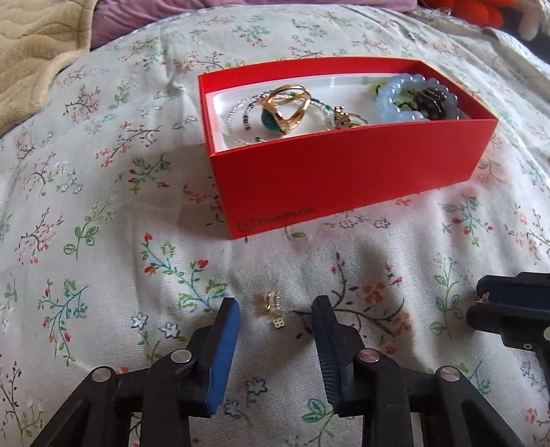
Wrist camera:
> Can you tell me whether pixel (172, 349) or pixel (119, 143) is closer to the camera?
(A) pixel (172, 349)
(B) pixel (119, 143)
A
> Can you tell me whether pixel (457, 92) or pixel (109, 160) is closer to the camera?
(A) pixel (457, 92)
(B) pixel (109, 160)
A
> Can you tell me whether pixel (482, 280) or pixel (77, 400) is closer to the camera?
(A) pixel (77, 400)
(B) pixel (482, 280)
A
